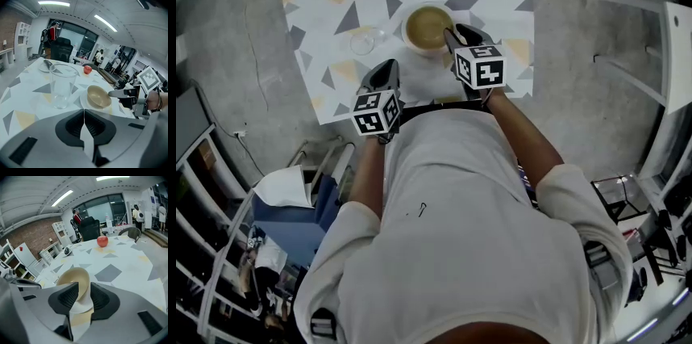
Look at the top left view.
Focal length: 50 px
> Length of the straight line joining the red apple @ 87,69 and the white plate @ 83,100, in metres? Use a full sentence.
The red apple @ 87,69 and the white plate @ 83,100 sit about 0.302 metres from each other.
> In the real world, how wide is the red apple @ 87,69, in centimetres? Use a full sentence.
The span of the red apple @ 87,69 from edge to edge is 7.5 centimetres.
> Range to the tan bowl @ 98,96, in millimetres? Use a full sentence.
The tan bowl @ 98,96 has a depth from the camera of 243 millimetres.
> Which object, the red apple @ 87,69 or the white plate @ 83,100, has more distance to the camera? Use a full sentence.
In this photo, of the red apple @ 87,69 and the white plate @ 83,100, the more distant one is the red apple.
